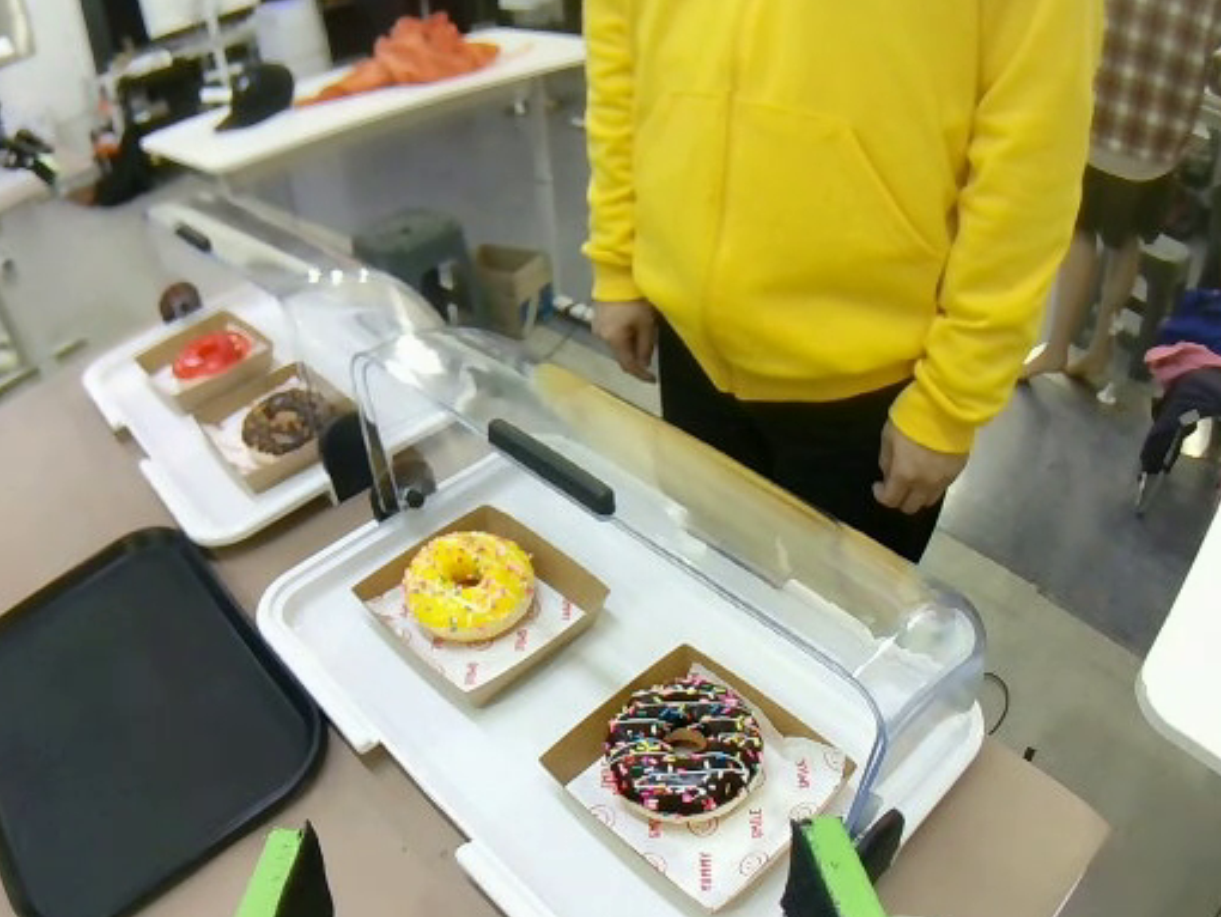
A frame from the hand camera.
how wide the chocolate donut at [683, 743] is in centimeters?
~9.0 cm

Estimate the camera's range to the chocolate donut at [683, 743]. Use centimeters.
~49.3 cm

